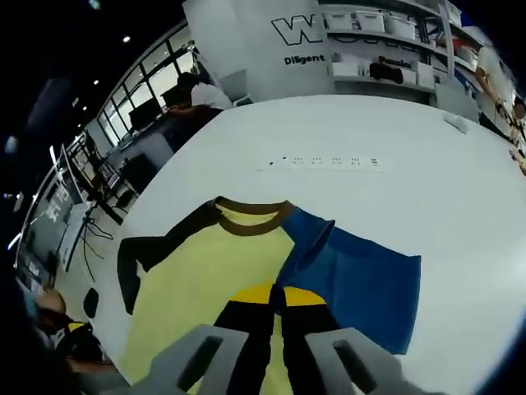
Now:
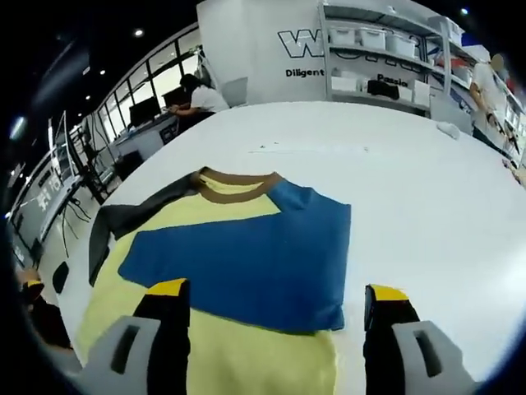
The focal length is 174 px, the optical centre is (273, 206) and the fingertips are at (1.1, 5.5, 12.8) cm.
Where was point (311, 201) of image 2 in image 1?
[325, 232]
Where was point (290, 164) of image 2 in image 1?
[301, 184]
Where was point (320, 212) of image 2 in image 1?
[335, 244]
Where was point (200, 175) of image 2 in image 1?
[216, 204]
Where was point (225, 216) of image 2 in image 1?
[245, 249]
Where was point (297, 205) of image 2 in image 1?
[312, 237]
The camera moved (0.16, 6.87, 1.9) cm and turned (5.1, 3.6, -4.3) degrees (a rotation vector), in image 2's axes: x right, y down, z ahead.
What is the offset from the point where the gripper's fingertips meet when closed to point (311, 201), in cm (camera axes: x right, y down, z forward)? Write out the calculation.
In image 1: (325, 232)
Lens distortion: small
Without the rotation = (325, 232) rotated by (-5.1, -3.6, 4.3) degrees = (311, 251)
Shift in y = 251 - 201 = 50 px
Pixels from centre = 251 - 206 = 45 px
Depth = (focal length * move down - pixels from centre * move ahead) / shift = (174 * 6.87 - 45 * 1.9) / 50 = (1195.38 - 85.5) / 50 = 1109.88 / 50 = 22.2 cm
Right of the camera = (x - centre x) * depth / focal length = (311 - 273) * 22.2 / 174 = 4.8 cm
Down from the camera = (y - centre y) * depth / focal length = (201 - 206) * 22.2 / 174 = -0.6 cm
Offset = (right, down, depth) - fingertips = (4.8, -0.6, 22.2) - (1.1, 5.5, 12.8) = (3.7, -6.1, 9.4) cm
Between the fingers? no
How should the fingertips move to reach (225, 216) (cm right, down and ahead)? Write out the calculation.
In image 1: (245, 249)
Lens distortion: small
Without the rotation = (245, 249) rotated by (-5.1, -3.6, 4.3) degrees = (229, 264)
Shift in y = 264 - 216 = 48 px
Pixels from centre = 264 - 206 = 58 px
Depth = (focal length * move down - pixels from centre * move ahead) / shift = (174 * 6.87 - 58 * 1.9) / 48 = (1195.38 - 110.2) / 48 = 1085.18 / 48 = 22.6 cm
Right of the camera: about -6.4 cm
Down from the camera: about 1.4 cm
Offset = (right, down, depth) - fingertips = (-6.4, 1.4, 22.6) - (1.1, 5.5, 12.8) = (-7.5, -4.1, 9.8) cm
Between the fingers? no
